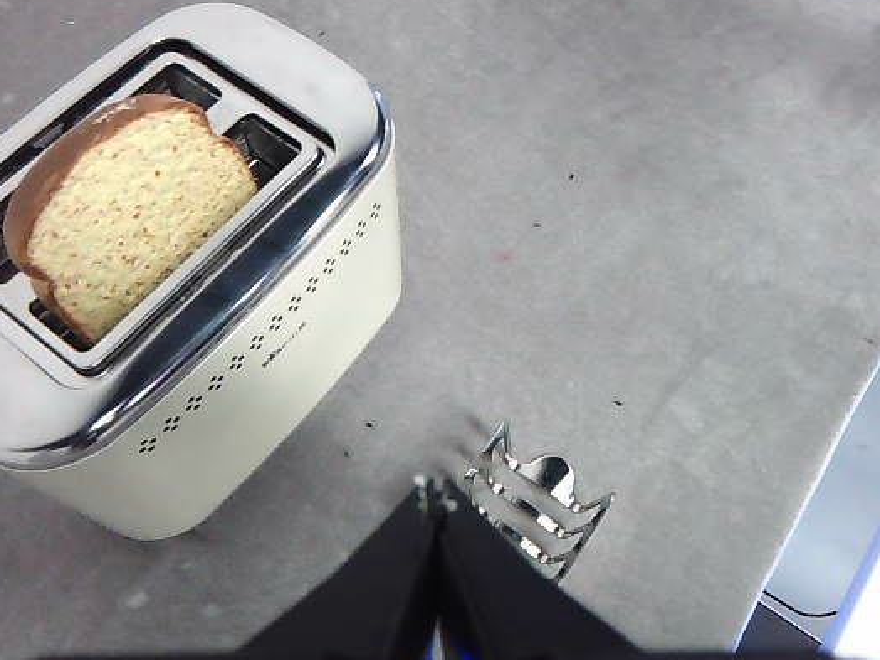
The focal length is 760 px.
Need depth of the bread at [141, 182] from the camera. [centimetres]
32.3 centimetres.
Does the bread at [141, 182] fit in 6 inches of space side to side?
Yes.
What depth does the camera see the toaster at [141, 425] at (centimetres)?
33.0 centimetres.
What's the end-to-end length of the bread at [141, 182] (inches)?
3.9 inches.
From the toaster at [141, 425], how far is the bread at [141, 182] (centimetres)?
10.4 centimetres.
